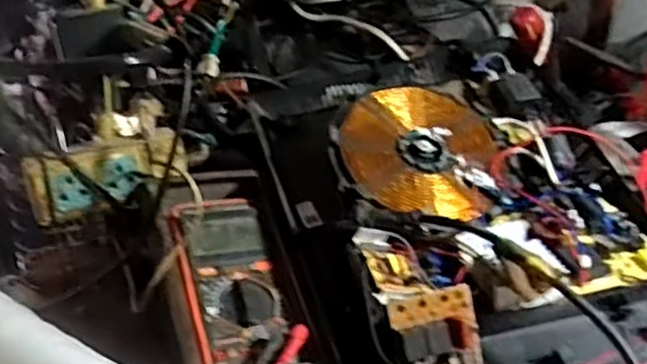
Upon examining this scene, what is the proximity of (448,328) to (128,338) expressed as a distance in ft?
0.848

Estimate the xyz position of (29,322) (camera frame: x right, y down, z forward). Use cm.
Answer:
(-15.8, 7.6, 34.2)

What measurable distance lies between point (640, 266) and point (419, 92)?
23.3 centimetres

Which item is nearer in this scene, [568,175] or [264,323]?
[264,323]

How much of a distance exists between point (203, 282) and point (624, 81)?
1.802 ft

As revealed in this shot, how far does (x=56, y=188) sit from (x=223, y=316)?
177mm

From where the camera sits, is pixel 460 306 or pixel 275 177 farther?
pixel 275 177

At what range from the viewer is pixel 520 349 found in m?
0.496

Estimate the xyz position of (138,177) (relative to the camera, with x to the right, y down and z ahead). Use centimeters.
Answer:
(-15.9, -0.3, 56.0)

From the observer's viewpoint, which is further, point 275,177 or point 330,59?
point 330,59

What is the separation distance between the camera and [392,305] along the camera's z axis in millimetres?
452

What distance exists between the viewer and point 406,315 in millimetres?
451

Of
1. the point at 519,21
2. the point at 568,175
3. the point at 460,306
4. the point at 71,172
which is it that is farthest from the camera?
the point at 519,21

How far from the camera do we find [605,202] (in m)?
0.571

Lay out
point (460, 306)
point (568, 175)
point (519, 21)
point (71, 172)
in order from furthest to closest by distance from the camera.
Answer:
point (519, 21) > point (568, 175) > point (71, 172) > point (460, 306)

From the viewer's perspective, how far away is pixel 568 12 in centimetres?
79.0

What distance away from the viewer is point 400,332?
0.441m

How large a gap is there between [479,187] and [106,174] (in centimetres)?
31.1

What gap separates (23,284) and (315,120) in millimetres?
317

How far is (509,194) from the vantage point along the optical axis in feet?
1.863

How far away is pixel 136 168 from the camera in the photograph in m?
0.558

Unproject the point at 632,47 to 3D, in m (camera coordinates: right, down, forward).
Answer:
(0.368, -0.160, 0.848)

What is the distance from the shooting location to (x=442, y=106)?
2.033 ft
